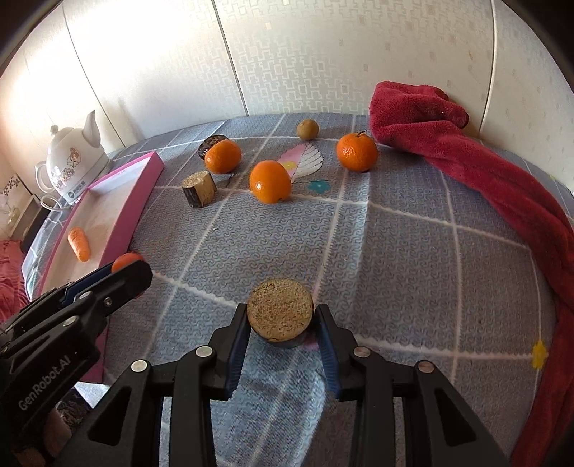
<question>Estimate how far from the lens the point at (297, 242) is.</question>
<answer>approximately 16.1cm</answer>
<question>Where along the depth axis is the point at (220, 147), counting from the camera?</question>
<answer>approximately 20.2cm</answer>
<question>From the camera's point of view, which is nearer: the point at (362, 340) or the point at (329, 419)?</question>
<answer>the point at (329, 419)</answer>
